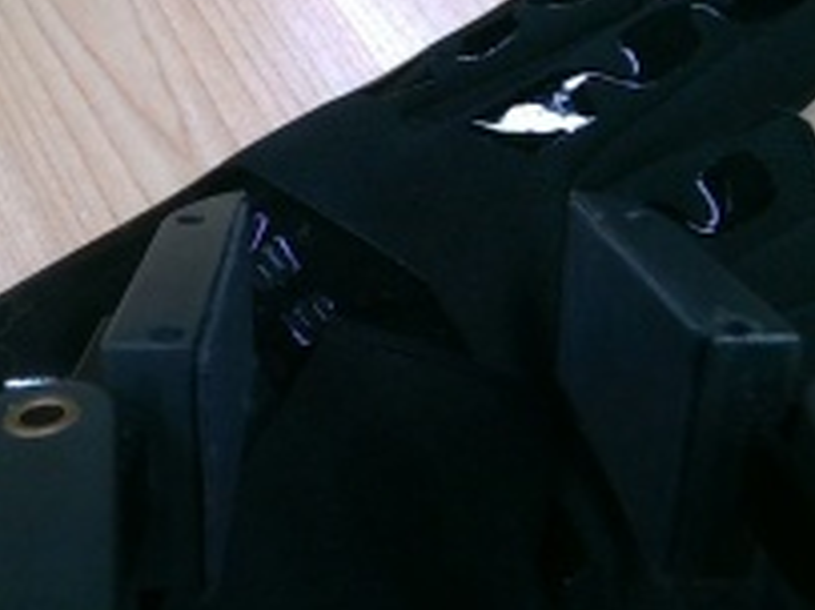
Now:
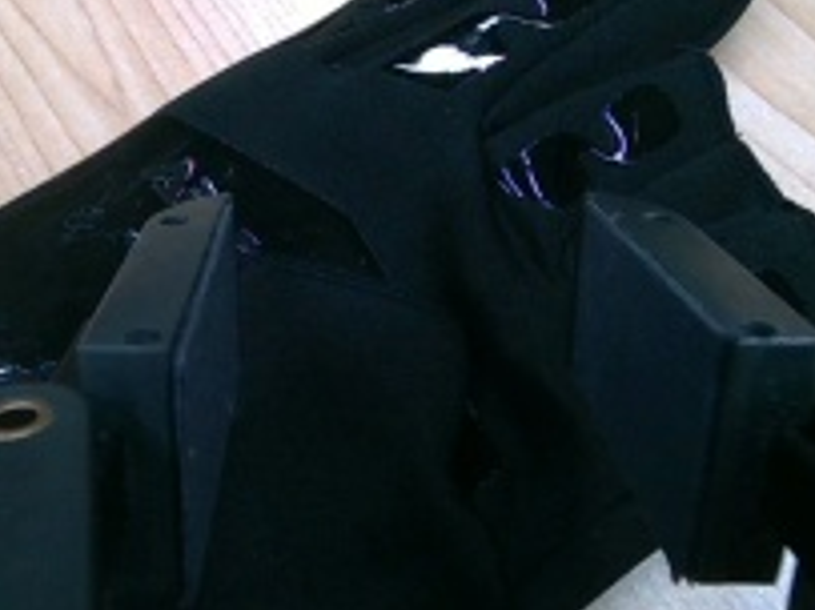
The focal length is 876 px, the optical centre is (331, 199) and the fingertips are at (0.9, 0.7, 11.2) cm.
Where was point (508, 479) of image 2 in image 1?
[595, 576]
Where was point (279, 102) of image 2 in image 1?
[354, 156]
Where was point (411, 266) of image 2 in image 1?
[491, 340]
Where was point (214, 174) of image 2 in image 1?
[287, 232]
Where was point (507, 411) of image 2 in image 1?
[590, 498]
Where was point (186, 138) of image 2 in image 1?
[257, 191]
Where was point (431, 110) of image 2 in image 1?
[516, 172]
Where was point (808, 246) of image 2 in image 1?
out of view
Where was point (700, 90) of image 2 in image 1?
[796, 157]
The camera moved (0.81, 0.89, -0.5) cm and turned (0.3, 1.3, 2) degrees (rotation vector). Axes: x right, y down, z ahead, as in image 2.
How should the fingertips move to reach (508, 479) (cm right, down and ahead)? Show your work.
Same point in image 1: (595, 576)
Lens distortion: small
Corrected for the turn = (595, 576) rotated by (-0.3, -1.3, -2) degrees = (587, 570)
Shift in y = 570 - 479 = 91 px
Pixels from centre = 570 - 199 = 371 px
Depth = (focal length * move down - pixels from centre * move ahead) / shift = (876 * 0.89 - 371 * (-0.5)) / 91 = (779.64 - (-185.5)) / 91 = 965.14 / 91 = 10.6 cm
Right of the camera = (x - centre x) * depth / focal length = (508 - 331) * 10.6 / 876 = 2.1 cm
Down from the camera = (y - centre y) * depth / focal length = (479 - 199) * 10.6 / 876 = 3.4 cm
Offset = (right, down, depth) - fingertips = (2.1, 3.4, 10.6) - (0.9, 0.7, 11.2) = (1.2, 2.7, -0.6) cm
Is that point where the fingertips would close? no
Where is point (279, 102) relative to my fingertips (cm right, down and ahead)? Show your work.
Same point in image 1: (354, 156)
Lens distortion: small
Corrected for the turn = (354, 156) rotated by (-0.3, -1.3, -2) degrees = (333, 160)
Shift in y = 160 - 102 = 58 px
Pixels from centre = 160 - 199 = -39 px
Depth = (focal length * move down - pixels from centre * move ahead) / shift = (876 * 0.89 - (-39) * (-0.5)) / 58 = (779.64 - 19.5) / 58 = 760.14 / 58 = 13.1 cm
Right of the camera = (x - centre x) * depth / focal length = (279 - 331) * 13.1 / 876 = -0.8 cm
Down from the camera = (y - centre y) * depth / focal length = (102 - 199) * 13.1 / 876 = -1.5 cm
Offset = (right, down, depth) - fingertips = (-0.8, -1.5, 13.1) - (0.9, 0.7, 11.2) = (-1.7, -2.2, 1.9) cm
Is that point where the fingertips would close? no
